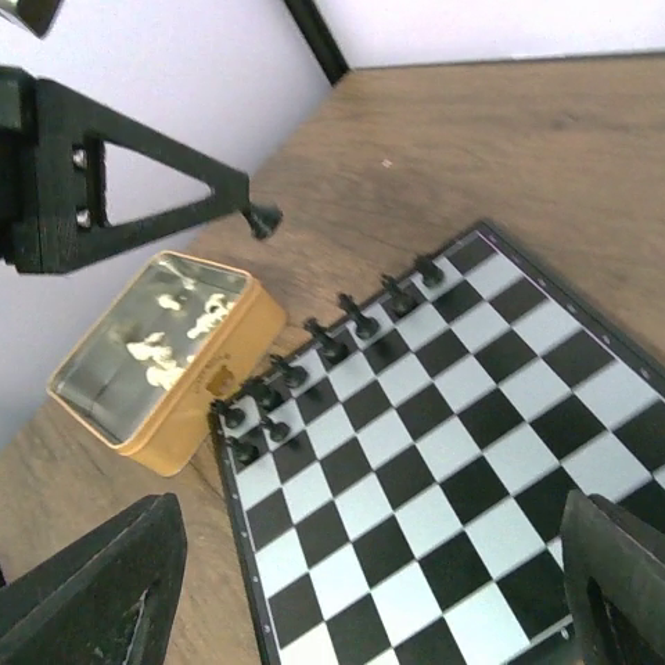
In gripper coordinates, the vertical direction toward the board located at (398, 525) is down.
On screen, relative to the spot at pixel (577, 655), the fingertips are higher.
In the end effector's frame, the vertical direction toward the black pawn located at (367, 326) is down.
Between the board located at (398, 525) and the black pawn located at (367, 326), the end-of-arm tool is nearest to the board.
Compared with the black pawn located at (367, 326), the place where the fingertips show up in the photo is lower.
